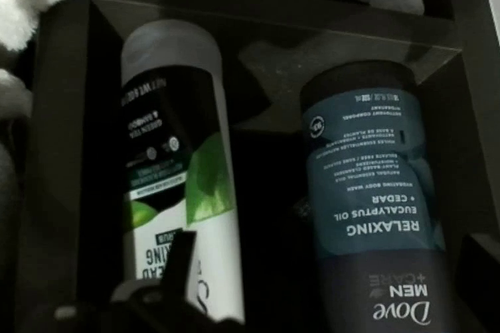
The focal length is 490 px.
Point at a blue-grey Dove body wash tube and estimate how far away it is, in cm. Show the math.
Location: (378, 220)
Endpoints: (313, 225), (434, 207)
Span in the image = sqrt((434 - 313)^2 + (225 - 207)^2) = 122 px
True span: about 5.8 cm
Distance = focal length * true span / span in the image = 490 * 5.8 / 122 = 23.3 cm
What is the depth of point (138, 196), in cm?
20.4
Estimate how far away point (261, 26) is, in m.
0.215
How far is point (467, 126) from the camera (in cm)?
24.2
